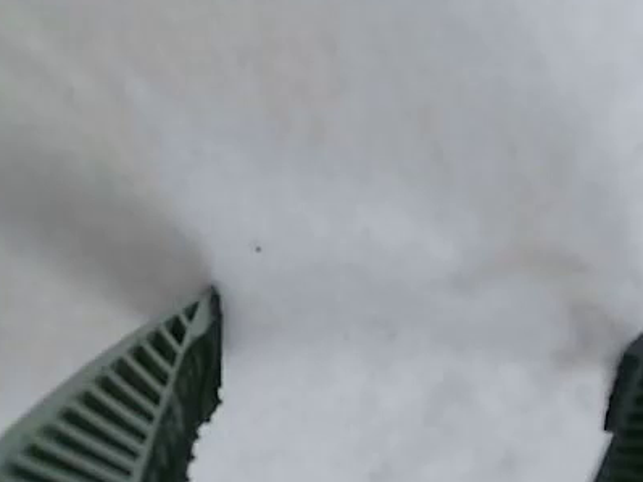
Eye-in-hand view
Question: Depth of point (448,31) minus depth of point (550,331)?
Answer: approximately -2.9 centimetres

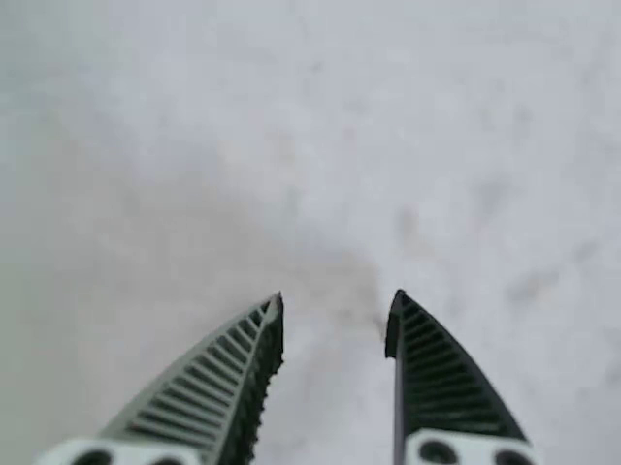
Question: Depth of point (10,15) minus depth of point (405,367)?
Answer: approximately 2.7 centimetres

